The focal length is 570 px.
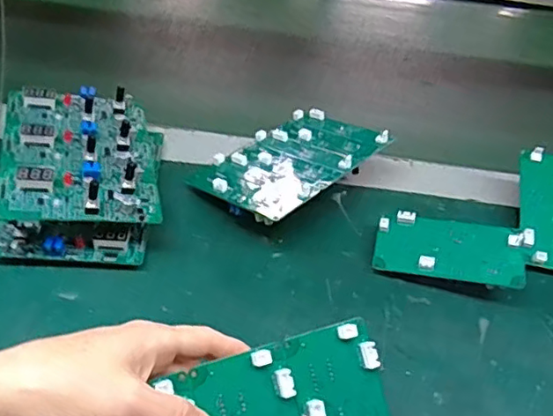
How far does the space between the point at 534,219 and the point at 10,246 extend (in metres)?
0.387

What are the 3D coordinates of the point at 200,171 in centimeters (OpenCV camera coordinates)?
(-6.2, -3.0, 46.6)

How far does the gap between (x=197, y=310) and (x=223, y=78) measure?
298 mm

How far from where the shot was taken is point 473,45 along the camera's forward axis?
707mm

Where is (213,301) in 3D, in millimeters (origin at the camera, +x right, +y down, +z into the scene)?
(-43, 64, 388)

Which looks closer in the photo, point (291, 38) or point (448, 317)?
point (448, 317)

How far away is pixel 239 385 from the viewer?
278 millimetres

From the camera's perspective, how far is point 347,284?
1.340 feet

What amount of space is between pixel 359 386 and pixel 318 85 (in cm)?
38.0

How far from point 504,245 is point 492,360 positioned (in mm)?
83

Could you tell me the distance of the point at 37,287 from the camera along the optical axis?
0.379 metres

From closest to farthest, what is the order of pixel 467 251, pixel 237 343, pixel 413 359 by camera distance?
pixel 237 343
pixel 413 359
pixel 467 251

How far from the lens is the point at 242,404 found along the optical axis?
0.277m

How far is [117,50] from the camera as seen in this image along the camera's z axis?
1.976 ft

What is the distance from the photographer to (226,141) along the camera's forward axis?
1.692 feet

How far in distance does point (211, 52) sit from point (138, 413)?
48.0cm

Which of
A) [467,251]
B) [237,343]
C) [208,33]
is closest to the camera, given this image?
[237,343]

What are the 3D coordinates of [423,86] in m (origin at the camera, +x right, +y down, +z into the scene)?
(0.164, -0.134, 0.632)

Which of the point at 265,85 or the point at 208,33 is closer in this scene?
the point at 265,85

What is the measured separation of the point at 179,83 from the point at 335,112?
16.3cm

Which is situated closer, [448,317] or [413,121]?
[448,317]

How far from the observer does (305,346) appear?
29.4 centimetres

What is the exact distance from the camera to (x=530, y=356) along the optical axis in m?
0.382
